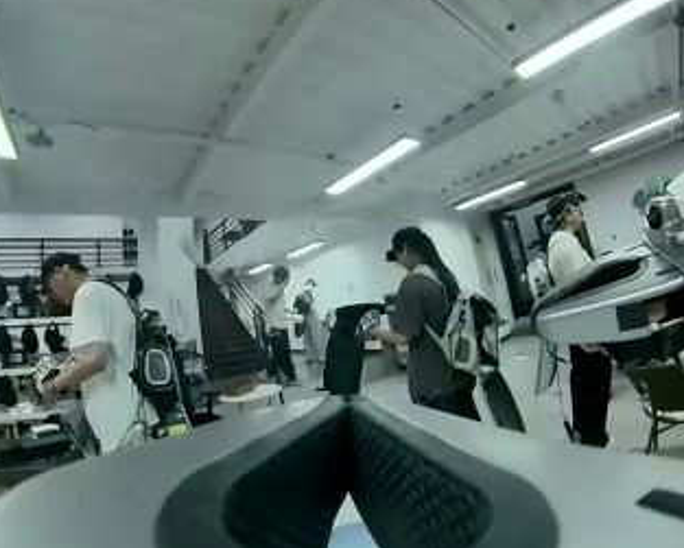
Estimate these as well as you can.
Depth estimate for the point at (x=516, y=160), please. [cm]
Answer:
434.9cm
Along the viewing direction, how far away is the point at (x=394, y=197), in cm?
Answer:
486.6cm
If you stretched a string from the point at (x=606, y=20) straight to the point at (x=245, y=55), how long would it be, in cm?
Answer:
227.5cm
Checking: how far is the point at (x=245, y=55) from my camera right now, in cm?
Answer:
184.0cm
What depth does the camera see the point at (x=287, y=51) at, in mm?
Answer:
1666mm
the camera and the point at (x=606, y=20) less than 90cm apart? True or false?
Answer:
false
